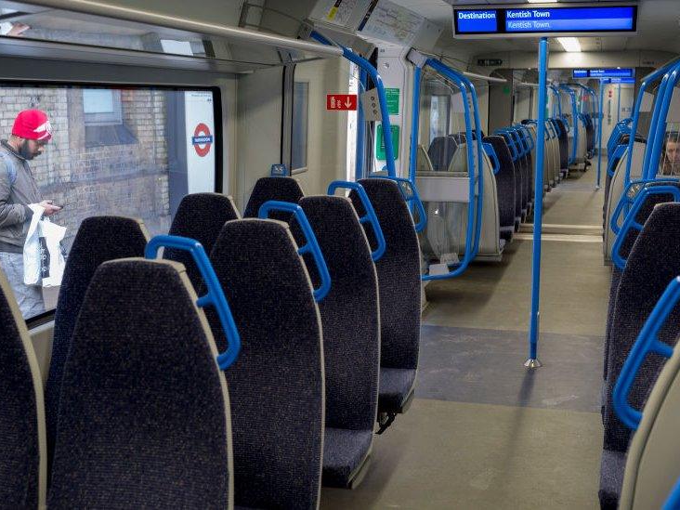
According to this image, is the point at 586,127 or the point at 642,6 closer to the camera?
the point at 642,6

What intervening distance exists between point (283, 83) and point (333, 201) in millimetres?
2675

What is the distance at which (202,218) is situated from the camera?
3.50m

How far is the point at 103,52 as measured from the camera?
351 centimetres

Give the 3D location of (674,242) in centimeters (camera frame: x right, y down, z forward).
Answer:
(95, -3, 268)

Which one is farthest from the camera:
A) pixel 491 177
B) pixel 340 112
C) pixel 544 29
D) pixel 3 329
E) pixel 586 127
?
pixel 586 127

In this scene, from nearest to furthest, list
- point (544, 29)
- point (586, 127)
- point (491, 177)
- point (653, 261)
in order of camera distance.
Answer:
point (653, 261) < point (544, 29) < point (491, 177) < point (586, 127)

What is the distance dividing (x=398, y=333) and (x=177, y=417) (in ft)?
7.20

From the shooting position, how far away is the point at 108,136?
4260mm

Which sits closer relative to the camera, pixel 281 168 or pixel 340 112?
pixel 281 168

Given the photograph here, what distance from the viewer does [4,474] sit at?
2.06 meters

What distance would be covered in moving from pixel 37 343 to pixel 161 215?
55.1 inches

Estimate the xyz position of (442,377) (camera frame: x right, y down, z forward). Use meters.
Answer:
(0.57, 0.68, 5.24)

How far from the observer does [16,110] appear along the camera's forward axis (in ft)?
11.6

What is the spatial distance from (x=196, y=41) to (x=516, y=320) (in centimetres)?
393

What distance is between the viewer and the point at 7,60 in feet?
10.9

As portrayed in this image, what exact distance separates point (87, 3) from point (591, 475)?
108 inches

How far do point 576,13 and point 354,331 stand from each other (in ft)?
8.81

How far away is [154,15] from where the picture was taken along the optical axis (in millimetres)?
2693

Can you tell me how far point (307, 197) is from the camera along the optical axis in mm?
3362

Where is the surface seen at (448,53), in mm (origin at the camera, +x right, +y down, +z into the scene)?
(1257, -2342, 10985)

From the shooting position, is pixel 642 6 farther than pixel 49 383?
Yes

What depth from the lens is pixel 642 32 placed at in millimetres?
11440
